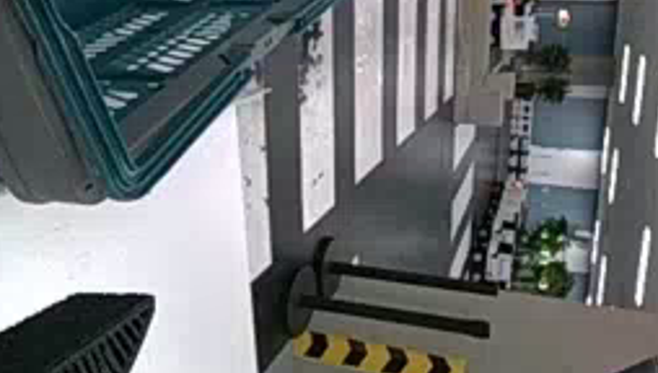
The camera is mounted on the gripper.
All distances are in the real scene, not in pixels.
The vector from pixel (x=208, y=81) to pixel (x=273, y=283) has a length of 7.4 feet.
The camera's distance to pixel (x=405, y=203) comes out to 15.2 feet.
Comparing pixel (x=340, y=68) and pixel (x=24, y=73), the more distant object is pixel (x=340, y=68).
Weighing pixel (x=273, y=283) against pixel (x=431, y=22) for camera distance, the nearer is pixel (x=273, y=283).
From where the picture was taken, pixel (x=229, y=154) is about 1.9 feet away.
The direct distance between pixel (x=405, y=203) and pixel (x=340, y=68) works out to 6.5 feet.
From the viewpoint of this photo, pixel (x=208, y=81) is 0.9 feet away.
